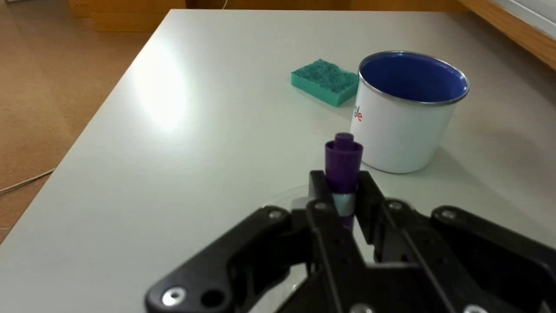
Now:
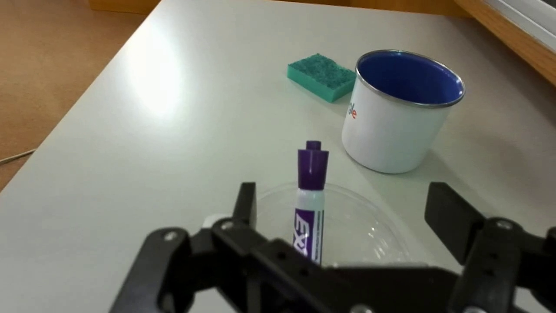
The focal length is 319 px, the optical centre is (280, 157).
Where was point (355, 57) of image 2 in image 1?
[358, 60]
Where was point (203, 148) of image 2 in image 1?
[212, 160]
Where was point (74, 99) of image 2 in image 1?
[85, 120]
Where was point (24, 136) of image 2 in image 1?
[39, 159]
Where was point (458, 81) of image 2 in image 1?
[461, 77]
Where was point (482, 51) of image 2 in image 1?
[486, 45]
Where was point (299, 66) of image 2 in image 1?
[302, 73]
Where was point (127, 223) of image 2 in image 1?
[144, 238]
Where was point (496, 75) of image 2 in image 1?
[501, 68]
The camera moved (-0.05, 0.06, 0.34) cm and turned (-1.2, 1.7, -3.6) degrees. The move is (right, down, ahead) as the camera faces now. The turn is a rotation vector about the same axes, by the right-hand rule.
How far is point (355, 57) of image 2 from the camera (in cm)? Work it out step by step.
Same point in image 1: (358, 60)
Lens distortion: small
Corrected for the turn = (358, 60) rotated by (1.2, -1.7, 3.6) degrees = (355, 58)
Disparity in y = 58 − 57 = 1 px, too small to triangulate
Depth ≈ 52.9 cm
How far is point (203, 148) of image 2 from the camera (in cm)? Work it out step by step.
Same point in image 1: (212, 160)
Lens distortion: small
Corrected for the turn = (212, 160) rotated by (1.2, -1.7, 3.6) degrees = (202, 149)
Disparity in x = 202 − 203 = -1 px, too small to triangulate
Depth ≈ 33.3 cm
